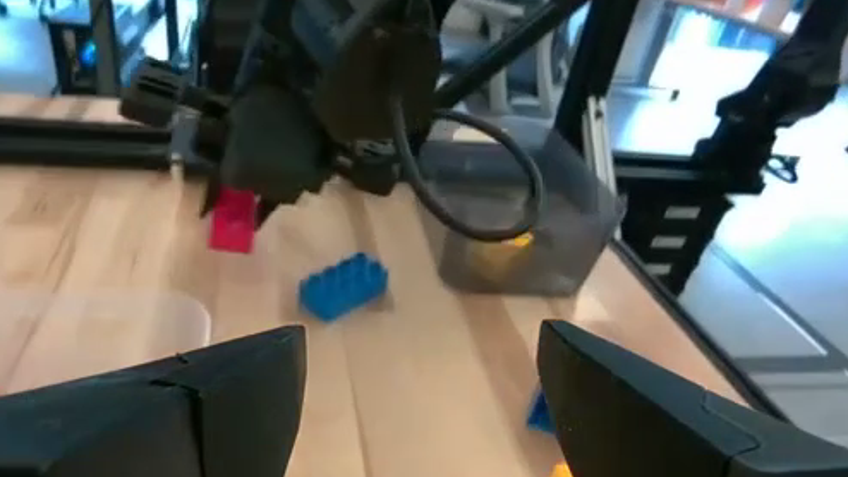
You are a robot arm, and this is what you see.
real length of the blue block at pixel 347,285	6.9 centimeters
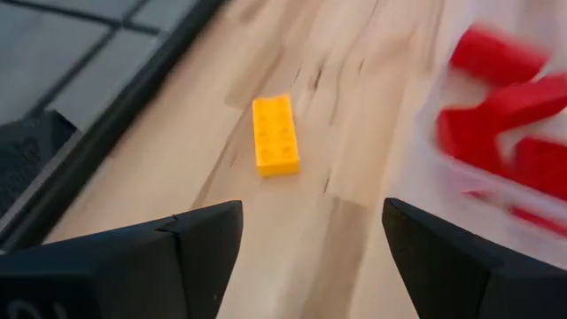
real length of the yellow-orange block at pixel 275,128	6.5 centimeters
